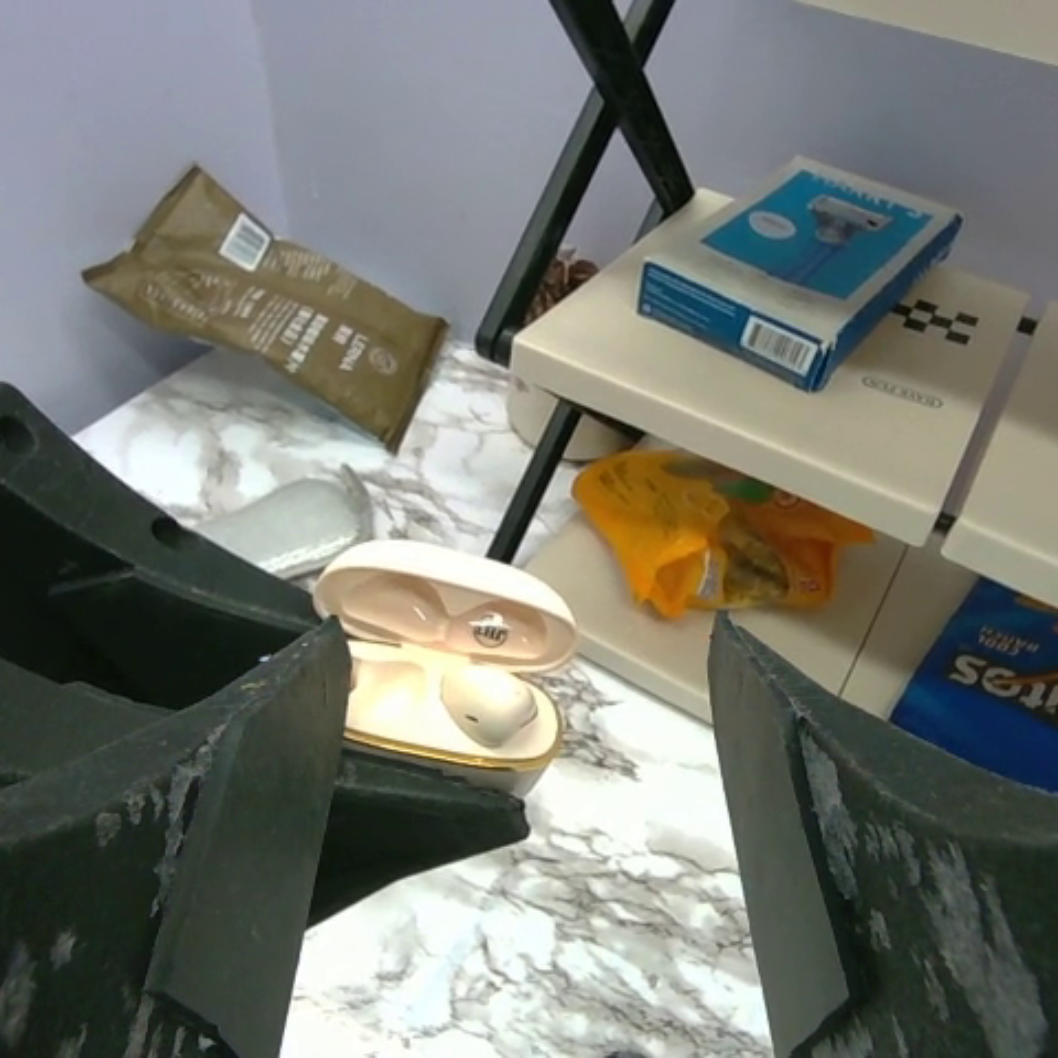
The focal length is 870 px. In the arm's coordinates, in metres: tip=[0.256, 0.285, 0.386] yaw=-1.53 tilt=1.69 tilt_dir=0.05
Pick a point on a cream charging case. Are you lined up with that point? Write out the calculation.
Cream charging case: pixel (430, 611)
Where the gripper would land, going straight down: (522, 711)
Offset right in the picture ≈ -0.019 m
Offset up in the picture ≈ 0.020 m
Picture right, in the arm's axes = (cos(yaw), sin(yaw)) = (cos(-1.53), sin(-1.53)) = (0.041, -0.999)
Picture up, in the arm's axes = (-sin(yaw), cos(yaw)) = (0.999, 0.041)
Move = offset right · picture right + offset up · picture up = -0.019 · (0.041, -0.999) + 0.020 · (0.999, 0.041) = (0.019, 0.020) m
Target = tip + move = (0.256, 0.285) + (0.019, 0.020) = (0.275, 0.305) m
Distance to move = √(0.019² + 0.020²) = 0.028 m
Lined up (within 0.02 m)? 0.028 ≥ 0.02, so no
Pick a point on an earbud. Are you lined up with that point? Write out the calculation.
Earbud: pixel (490, 704)
Where the gripper would land, going straight down: (522, 711)
Offset right in the picture ≈ -0.006 m
Offset up in the picture ≈ 0.000 m
Picture right, in the arm's axes = (cos(yaw), sin(yaw)) = (cos(-1.53), sin(-1.53)) = (0.041, -0.999)
Picture up, in the arm's axes = (-sin(yaw), cos(yaw)) = (0.999, 0.041)
Move = offset right · picture right + offset up · picture up = -0.006 · (0.041, -0.999) + 0.000 · (0.999, 0.041) = (0.000, 0.006) m
Target = tip + move = (0.256, 0.285) + (0.000, 0.006) = (0.256, 0.291) m
Distance to move = √(0.000² + 0.006²) = 0.006 m
Lined up (within 0.02 m)? 0.006 < 0.02, so yes
